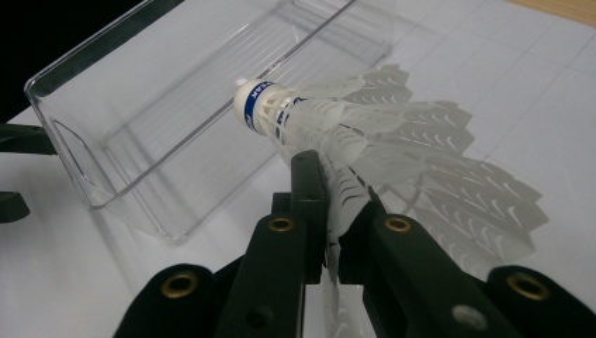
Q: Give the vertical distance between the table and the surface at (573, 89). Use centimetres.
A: roughly 0.0 centimeters
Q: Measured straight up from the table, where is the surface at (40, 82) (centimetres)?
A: roughly 7.5 centimeters
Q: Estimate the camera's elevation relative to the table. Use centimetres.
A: roughly 20.1 centimeters
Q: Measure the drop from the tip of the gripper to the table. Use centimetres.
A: roughly 9.9 centimeters
